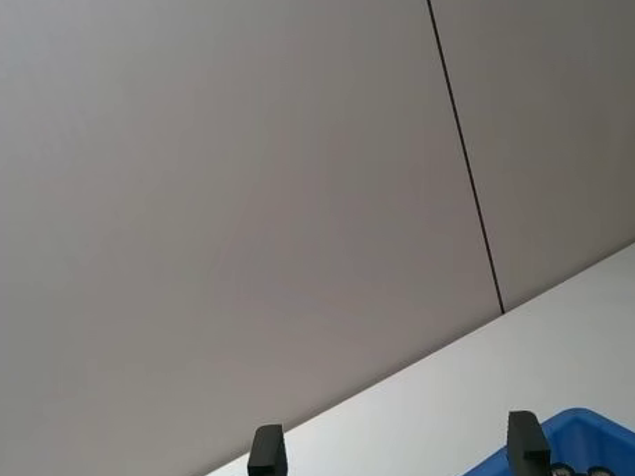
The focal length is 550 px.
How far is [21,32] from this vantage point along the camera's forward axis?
1.389 ft

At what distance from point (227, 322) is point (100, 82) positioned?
222 millimetres

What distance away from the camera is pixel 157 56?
1.505 ft

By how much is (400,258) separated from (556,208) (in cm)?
22.1

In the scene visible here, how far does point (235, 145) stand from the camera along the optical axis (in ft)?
1.601

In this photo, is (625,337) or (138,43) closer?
(138,43)

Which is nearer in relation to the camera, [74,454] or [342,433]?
[74,454]

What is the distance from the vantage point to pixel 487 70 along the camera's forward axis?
0.572 m

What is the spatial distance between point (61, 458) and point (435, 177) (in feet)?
1.393

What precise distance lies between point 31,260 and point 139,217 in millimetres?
85

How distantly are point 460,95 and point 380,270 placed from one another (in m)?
0.202

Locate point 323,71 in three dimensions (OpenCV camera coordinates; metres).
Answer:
(0.006, -0.153, 0.510)

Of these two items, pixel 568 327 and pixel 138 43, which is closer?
pixel 138 43

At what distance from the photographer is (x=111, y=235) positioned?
0.457 m

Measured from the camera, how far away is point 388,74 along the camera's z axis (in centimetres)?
53.4

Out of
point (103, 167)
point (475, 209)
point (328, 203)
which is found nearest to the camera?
point (103, 167)

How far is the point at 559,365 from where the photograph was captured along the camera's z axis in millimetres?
501

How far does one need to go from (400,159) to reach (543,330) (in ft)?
0.782

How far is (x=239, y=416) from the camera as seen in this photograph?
51.5cm

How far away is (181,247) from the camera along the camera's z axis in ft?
1.563

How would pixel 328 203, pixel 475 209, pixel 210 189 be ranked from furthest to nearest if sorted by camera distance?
1. pixel 475 209
2. pixel 328 203
3. pixel 210 189

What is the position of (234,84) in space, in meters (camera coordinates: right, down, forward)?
(-0.071, -0.132, 0.482)

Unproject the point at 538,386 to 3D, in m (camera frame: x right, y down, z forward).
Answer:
(0.203, 0.136, 0.483)
